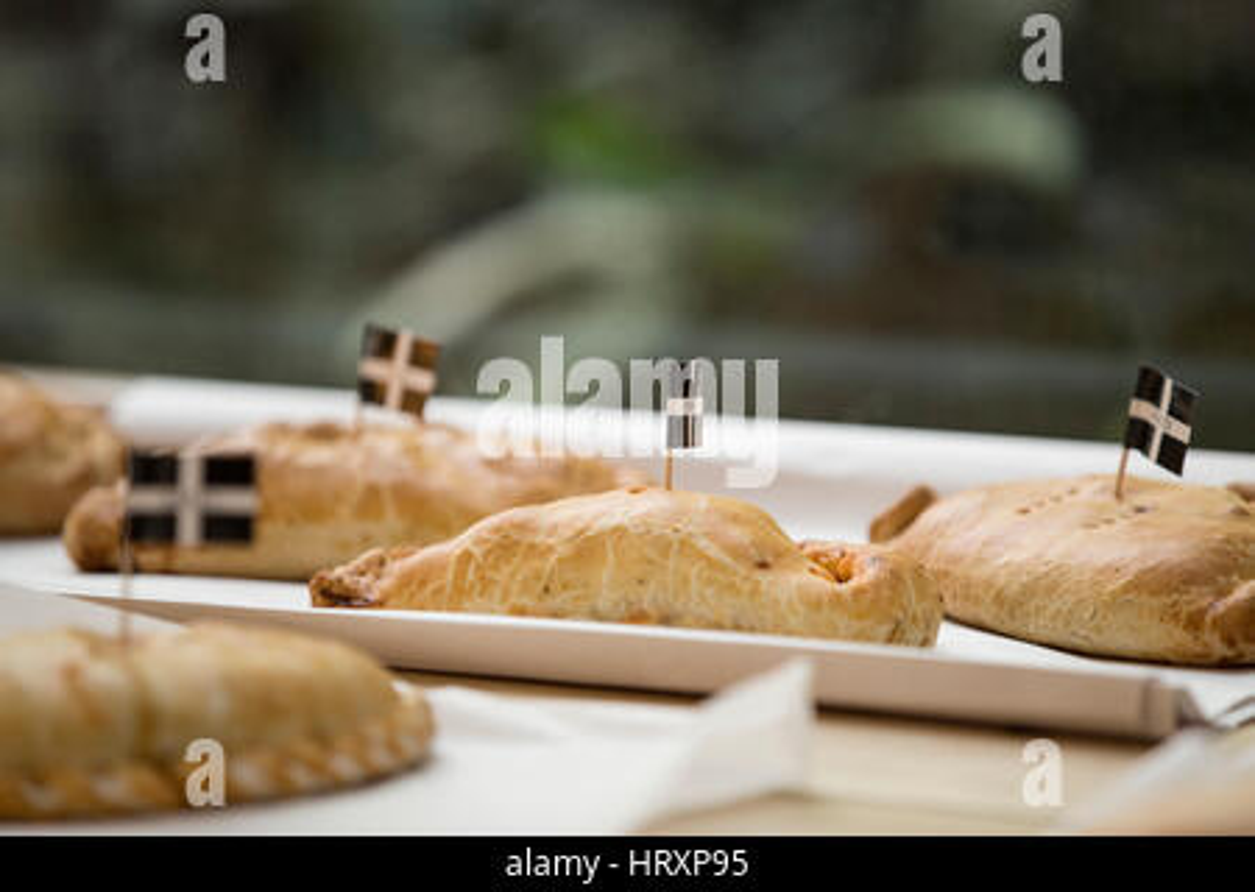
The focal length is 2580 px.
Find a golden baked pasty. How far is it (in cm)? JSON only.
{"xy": [651, 572], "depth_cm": 77.1}
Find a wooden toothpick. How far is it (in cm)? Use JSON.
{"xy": [126, 572], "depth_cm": 60.6}
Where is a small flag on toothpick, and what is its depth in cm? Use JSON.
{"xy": [185, 505], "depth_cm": 63.0}
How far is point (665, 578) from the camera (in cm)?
76.9
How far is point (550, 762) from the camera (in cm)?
60.0
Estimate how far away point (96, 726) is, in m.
0.581
